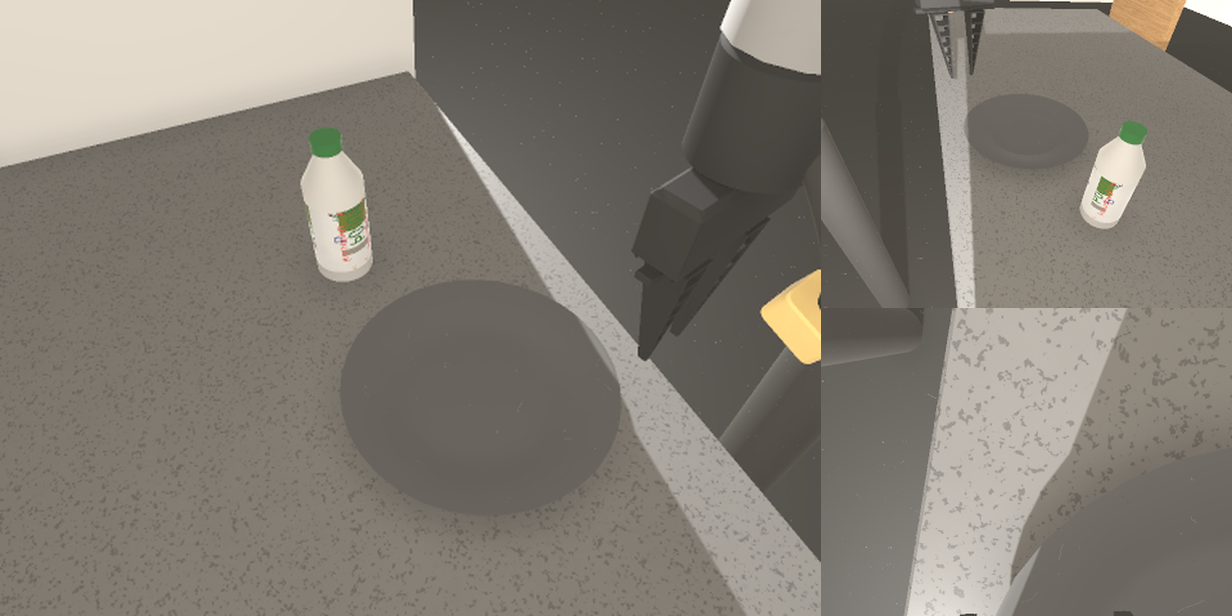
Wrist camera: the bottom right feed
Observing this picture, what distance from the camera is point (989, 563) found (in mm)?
214

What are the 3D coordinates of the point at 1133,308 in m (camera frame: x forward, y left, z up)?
(0.179, -0.043, 0.061)

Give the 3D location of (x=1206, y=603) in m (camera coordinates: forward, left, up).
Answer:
(0.212, -0.092, -0.073)

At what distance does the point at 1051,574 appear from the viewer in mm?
195

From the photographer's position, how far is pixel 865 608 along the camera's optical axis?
1.159 meters

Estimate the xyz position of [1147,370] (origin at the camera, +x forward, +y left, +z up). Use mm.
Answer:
(185, -52, 38)

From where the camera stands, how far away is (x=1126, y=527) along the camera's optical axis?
190mm

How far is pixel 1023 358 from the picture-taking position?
0.186 m

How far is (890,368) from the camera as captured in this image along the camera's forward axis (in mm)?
979

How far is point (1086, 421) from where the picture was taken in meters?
0.192

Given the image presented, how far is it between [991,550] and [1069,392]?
0.085 metres

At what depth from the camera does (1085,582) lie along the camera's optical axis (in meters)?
0.203

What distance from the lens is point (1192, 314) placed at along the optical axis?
0.586ft
